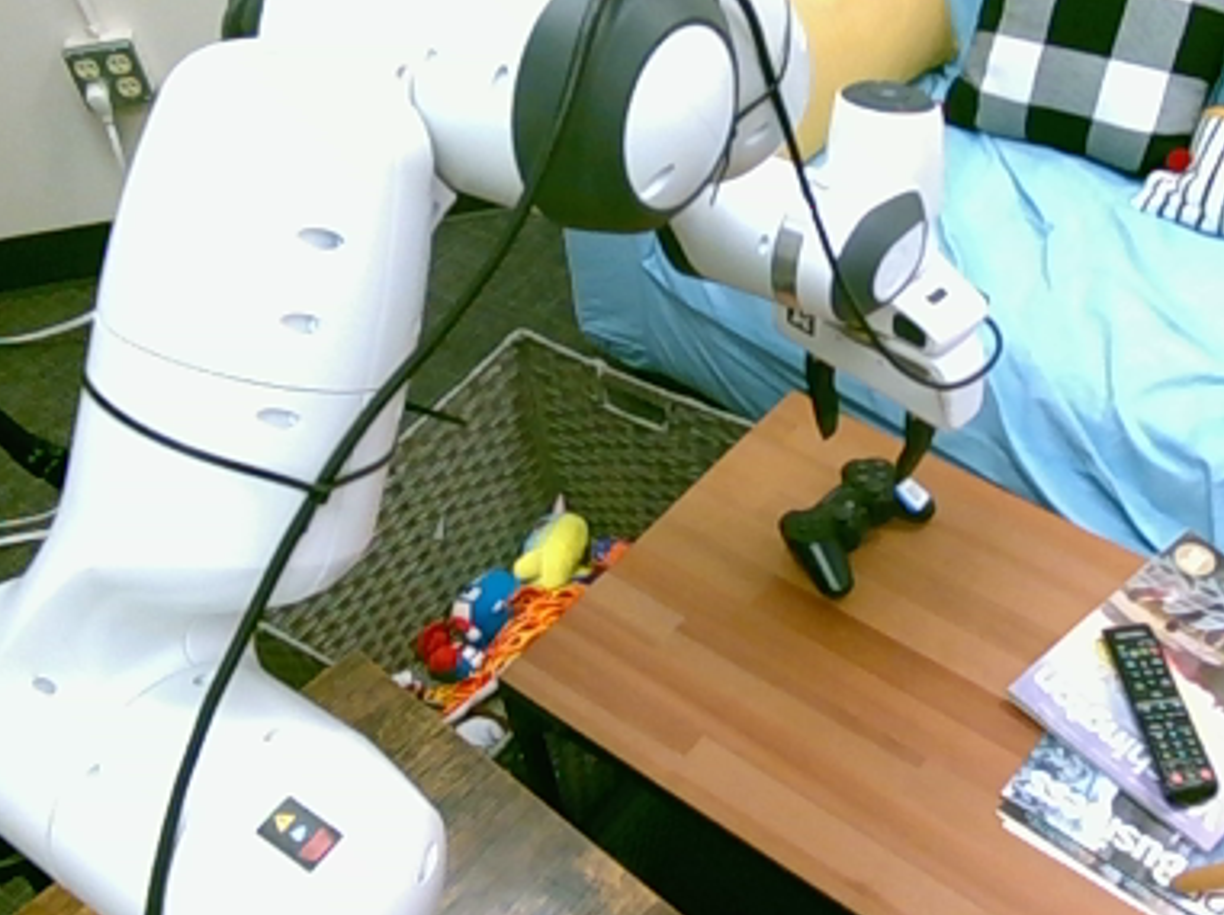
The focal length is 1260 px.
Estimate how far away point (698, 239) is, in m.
0.863
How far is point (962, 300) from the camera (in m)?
0.948
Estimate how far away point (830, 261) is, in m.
0.822
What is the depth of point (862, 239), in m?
0.820
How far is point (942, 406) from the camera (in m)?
0.976
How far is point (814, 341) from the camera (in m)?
1.055
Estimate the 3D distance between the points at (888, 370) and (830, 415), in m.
0.120
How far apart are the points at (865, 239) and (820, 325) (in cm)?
21.9
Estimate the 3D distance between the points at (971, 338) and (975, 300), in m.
0.029
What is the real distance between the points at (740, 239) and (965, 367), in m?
0.213
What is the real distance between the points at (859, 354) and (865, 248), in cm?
20.4
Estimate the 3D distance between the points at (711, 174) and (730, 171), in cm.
1.1
